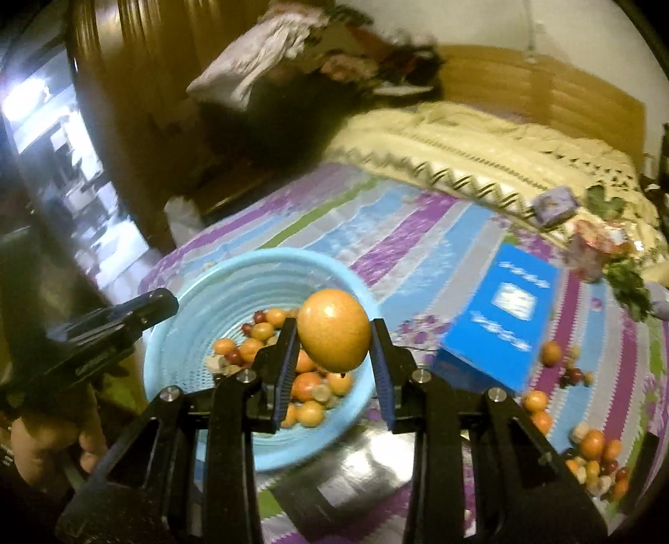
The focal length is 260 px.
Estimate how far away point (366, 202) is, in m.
0.71
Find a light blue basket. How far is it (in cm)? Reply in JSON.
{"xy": [200, 309], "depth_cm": 41.5}
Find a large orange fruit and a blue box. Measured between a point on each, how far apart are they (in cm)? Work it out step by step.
Large orange fruit: at (334, 330), depth ≈ 10.4 cm
Blue box: at (501, 322), depth ≈ 18.1 cm
Gap across the image ≈ 14.7 cm
Depth gap = 18.1 - 10.4 = 7.7 cm
Straight-line distance = √(gap across the image² + depth gap²) = √(14.7² + 7.7²) = 16.6 cm
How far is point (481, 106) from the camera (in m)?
1.18
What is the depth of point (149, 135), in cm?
101.6
